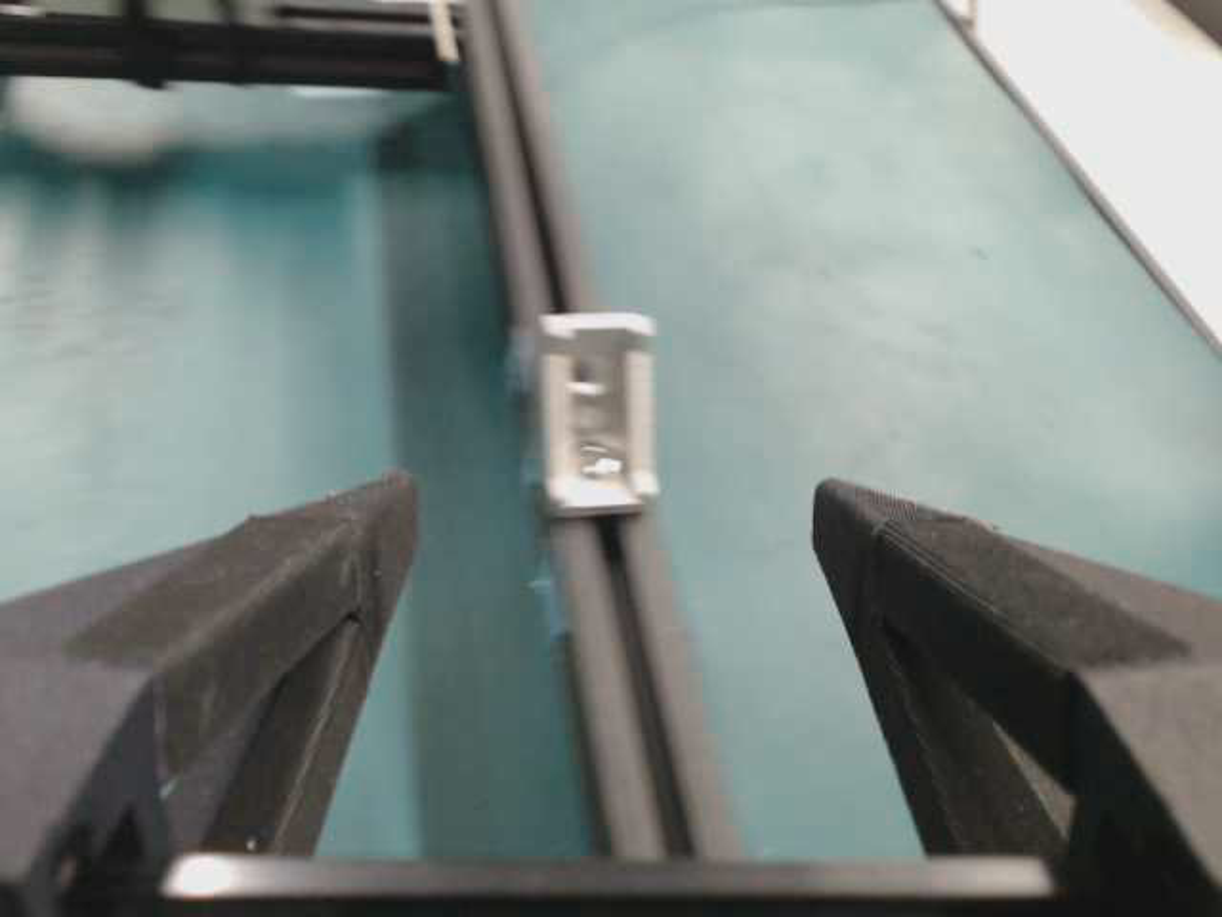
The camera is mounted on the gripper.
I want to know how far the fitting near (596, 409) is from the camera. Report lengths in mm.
I'd say 242 mm.
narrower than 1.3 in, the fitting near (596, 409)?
Yes.
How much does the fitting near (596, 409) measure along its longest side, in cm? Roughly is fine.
Probably 4 cm.
